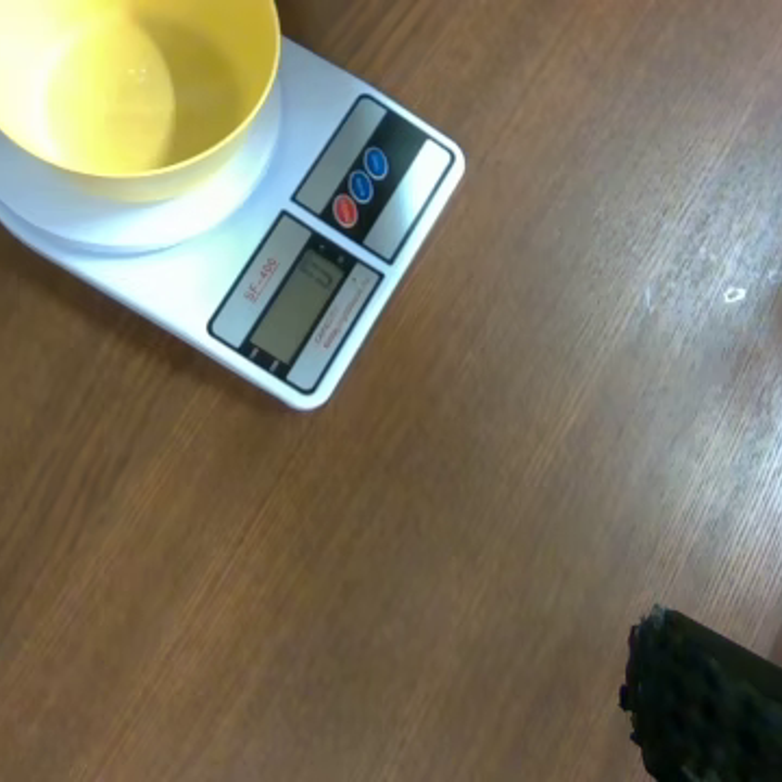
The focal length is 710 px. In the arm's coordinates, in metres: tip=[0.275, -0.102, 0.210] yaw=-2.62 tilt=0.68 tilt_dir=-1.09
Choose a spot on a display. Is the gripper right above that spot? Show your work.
Display: pixel (316, 279)
Spot straight below the gripper: (294, 579)
Offset right in the picture ~ 0.007 m
Offset up in the picture ~ 0.133 m
Picture right, in the arm's axes = (cos(yaw), sin(yaw)) = (cos(-2.62), sin(-2.62)) = (-0.867, -0.498)
Picture up, in the arm's axes = (-sin(yaw), cos(yaw)) = (0.498, -0.867)
Move = offset right * picture right + offset up * picture up = 0.007 * (-0.867, -0.498) + 0.133 * (0.498, -0.867) = (0.060, -0.119) m
Target = tip + move = (0.275, -0.102) + (0.060, -0.119) = (0.335, -0.221) m
Length of the move = sqrt(0.060**2 + (-0.119)**2) = 0.133 m
Lined up (within 0.02 m)? 0.133 >= 0.02, so no
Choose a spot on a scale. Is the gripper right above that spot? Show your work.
Scale: pixel (261, 261)
Spot straight below the gripper: (294, 579)
Offset right in the picture ~ -0.017 m
Offset up in the picture ~ 0.139 m
Picture right, in the arm's axes = (cos(yaw), sin(yaw)) = (cos(-2.62), sin(-2.62)) = (-0.867, -0.498)
Picture up, in the arm's axes = (-sin(yaw), cos(yaw)) = (0.498, -0.867)
Move = offset right * picture right + offset up * picture up = -0.017 * (-0.867, -0.498) + 0.139 * (0.498, -0.867) = (0.084, -0.112) m
Target = tip + move = (0.275, -0.102) + (0.084, -0.112) = (0.359, -0.214) m
Length of the move = sqrt(0.084**2 + (-0.112)**2) = 0.140 m
Lined up (within 0.02 m)? 0.140 >= 0.02, so no
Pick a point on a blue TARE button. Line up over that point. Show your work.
Blue TARE button: pixel (379, 164)
Spot straight below the gripper: (294, 579)
Offset right in the picture ~ 0.037 m
Offset up in the picture ~ 0.192 m
Picture right, in the arm's axes = (cos(yaw), sin(yaw)) = (cos(-2.62), sin(-2.62)) = (-0.867, -0.498)
Picture up, in the arm's axes = (-sin(yaw), cos(yaw)) = (0.498, -0.867)
Move = offset right * picture right + offset up * picture up = 0.037 * (-0.867, -0.498) + 0.192 * (0.498, -0.867) = (0.064, -0.185) m
Target = tip + move = (0.275, -0.102) + (0.064, -0.185) = (0.339, -0.287) m
Length of the move = sqrt(0.064**2 + (-0.185)**2) = 0.196 m
Lined up before moving (within 0.02 m)? 0.196 >= 0.02, so no
